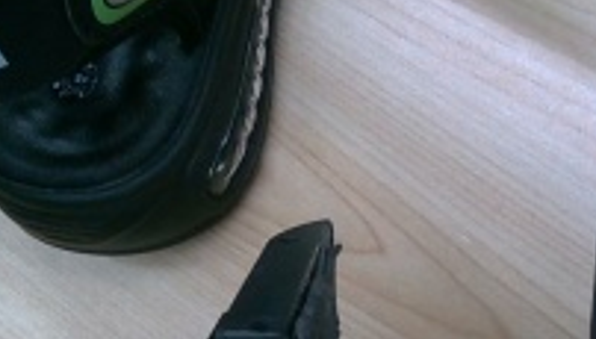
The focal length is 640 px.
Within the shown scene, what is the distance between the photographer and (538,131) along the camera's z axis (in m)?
0.169

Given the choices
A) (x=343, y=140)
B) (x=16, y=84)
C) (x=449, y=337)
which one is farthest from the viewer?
(x=343, y=140)

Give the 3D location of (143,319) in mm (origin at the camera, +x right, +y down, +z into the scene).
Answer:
(-41, 41, 179)

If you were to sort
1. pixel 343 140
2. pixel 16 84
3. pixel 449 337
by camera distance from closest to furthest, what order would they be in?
1. pixel 16 84
2. pixel 449 337
3. pixel 343 140

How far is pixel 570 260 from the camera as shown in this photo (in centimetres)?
15.8

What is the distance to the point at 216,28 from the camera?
6.43 inches

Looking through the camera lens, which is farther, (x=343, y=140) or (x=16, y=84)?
(x=343, y=140)

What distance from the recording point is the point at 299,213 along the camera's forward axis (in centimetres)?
17.7

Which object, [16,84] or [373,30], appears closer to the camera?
[16,84]

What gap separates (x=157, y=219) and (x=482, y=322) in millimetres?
85

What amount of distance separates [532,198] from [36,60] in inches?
4.63

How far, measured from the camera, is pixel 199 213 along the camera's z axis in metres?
0.167

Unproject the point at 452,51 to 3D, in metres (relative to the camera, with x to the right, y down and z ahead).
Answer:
(0.044, -0.034, 0.181)

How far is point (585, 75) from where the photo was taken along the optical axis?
17.0 centimetres

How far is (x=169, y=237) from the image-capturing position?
169 mm

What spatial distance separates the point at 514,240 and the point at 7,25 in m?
0.121

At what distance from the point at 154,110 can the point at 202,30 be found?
0.022 meters

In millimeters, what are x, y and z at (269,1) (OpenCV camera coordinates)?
(-7, -46, 184)

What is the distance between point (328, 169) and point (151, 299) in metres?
0.059

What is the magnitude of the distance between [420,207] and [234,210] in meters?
0.051

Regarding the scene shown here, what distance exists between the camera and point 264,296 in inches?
3.18

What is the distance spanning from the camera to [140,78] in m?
0.162

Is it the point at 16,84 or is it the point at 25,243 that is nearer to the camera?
the point at 16,84
